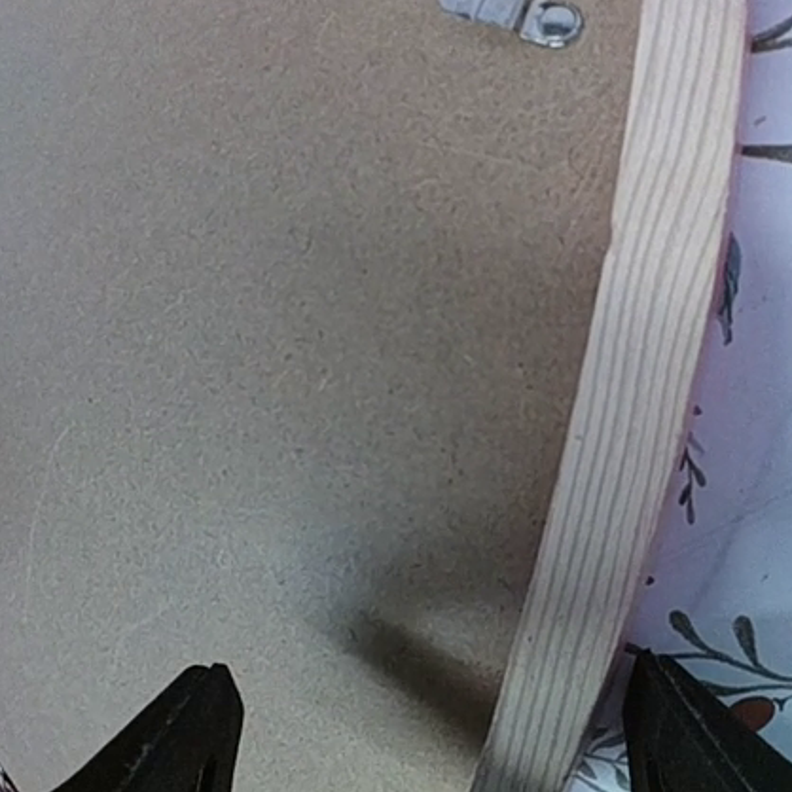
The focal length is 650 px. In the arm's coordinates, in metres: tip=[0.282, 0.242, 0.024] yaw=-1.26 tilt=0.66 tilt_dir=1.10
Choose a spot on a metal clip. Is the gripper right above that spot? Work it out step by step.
Metal clip: pixel (499, 2)
Going straight down, the gripper lands at: (463, 667)
Offset right in the image: about 0.012 m
Offset up in the image: about 0.115 m
Image right, in the arm's axes = (cos(yaw), sin(yaw)) = (cos(-1.26), sin(-1.26)) = (0.306, -0.952)
Image up, in the arm's axes = (-sin(yaw), cos(yaw)) = (0.952, 0.306)
Move = offset right * image right + offset up * image up = 0.012 * (0.306, -0.952) + 0.115 * (0.952, 0.306) = (0.113, 0.024) m
Target = tip + move = (0.282, 0.242) + (0.113, 0.024) = (0.395, 0.266) m
Length of the move = sqrt(0.113^2 + 0.024^2) = 0.116 m
Lined up (within 0.02 m)? 0.116 >= 0.02, so no
